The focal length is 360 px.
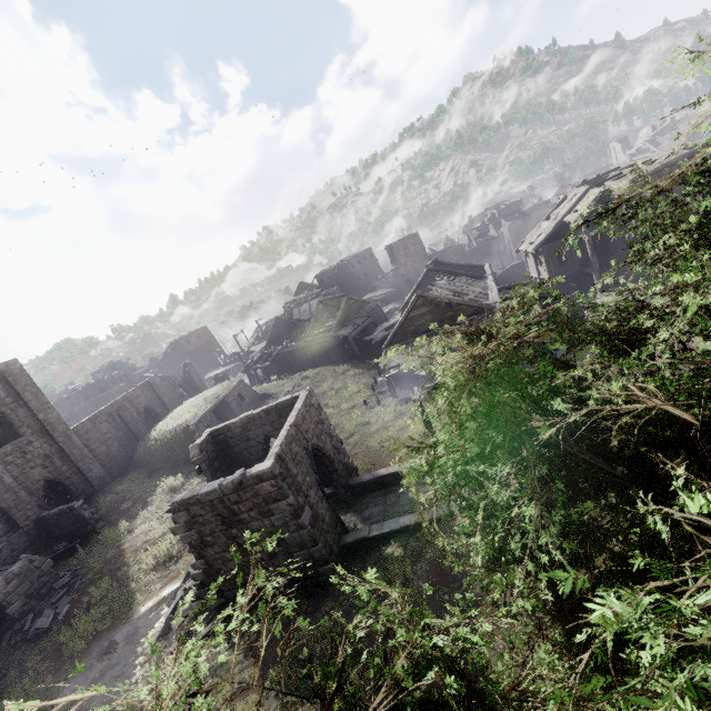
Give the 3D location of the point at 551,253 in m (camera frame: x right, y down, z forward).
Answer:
(16.94, -8.78, 30.72)

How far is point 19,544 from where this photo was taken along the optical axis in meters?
20.9

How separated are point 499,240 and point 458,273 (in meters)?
49.8

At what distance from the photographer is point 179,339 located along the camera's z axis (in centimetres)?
7456

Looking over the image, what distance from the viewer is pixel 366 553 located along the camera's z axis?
1278 cm

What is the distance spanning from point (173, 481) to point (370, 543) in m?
17.1

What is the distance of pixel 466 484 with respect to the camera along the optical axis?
3.99m

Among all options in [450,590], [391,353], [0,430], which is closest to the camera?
[391,353]

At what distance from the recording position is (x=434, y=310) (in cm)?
2577

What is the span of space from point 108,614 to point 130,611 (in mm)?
1460

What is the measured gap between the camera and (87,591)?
17016mm

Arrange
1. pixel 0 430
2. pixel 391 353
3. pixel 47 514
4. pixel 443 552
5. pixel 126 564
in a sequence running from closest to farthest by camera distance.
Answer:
pixel 391 353, pixel 443 552, pixel 126 564, pixel 47 514, pixel 0 430

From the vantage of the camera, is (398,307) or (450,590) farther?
(398,307)

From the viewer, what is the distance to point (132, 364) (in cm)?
7644

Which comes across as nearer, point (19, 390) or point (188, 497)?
point (188, 497)

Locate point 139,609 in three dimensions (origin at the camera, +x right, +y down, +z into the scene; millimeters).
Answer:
(-9236, 10850, 15195)

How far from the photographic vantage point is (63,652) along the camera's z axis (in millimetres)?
14336

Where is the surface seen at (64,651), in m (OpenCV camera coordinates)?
(-11.75, 11.97, 14.38)

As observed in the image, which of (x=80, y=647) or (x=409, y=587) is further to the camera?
(x=80, y=647)

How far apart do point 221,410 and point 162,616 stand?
1785 centimetres

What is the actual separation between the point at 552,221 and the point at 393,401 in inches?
863

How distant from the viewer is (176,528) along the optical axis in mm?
12172

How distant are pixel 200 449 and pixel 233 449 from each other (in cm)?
177
